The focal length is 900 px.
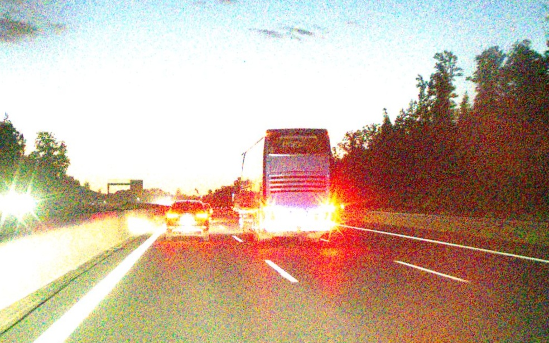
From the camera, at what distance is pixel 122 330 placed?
1072 centimetres

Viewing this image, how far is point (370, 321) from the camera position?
468 inches

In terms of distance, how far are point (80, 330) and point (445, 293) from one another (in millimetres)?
7263

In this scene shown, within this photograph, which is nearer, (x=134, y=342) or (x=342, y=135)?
(x=134, y=342)

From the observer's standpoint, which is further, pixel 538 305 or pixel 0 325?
pixel 538 305

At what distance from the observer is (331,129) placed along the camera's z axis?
31499mm

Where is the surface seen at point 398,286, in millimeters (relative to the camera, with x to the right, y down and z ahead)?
(2292, 2041, 16975)

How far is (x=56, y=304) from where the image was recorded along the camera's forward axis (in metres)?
13.3

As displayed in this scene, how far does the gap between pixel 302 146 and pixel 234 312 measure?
2406 cm

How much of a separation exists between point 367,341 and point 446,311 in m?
3.15

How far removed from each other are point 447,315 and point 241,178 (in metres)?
31.6

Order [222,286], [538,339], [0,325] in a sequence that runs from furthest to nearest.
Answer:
[222,286]
[0,325]
[538,339]

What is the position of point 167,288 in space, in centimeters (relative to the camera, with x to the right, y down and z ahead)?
(-192, 201, 1609)

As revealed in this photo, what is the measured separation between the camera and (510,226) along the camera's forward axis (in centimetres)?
3894

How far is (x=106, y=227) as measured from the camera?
31.2 m

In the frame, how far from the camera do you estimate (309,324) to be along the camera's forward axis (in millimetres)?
11578

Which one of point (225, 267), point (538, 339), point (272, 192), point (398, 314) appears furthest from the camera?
point (272, 192)

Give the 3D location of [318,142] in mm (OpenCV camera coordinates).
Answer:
(1521, -957, 31472)

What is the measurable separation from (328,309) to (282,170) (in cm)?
1827

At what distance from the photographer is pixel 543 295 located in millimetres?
15470

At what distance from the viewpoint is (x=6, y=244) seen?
46.3 ft

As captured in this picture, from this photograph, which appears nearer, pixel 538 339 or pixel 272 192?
pixel 538 339

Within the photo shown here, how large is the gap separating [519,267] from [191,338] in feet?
42.9
